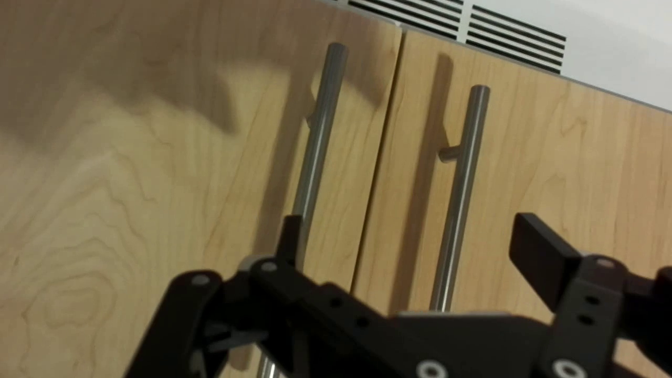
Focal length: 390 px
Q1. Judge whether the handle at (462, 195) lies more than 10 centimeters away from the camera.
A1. yes

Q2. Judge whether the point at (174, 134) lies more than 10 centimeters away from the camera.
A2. yes

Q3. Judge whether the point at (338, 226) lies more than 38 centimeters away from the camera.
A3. no

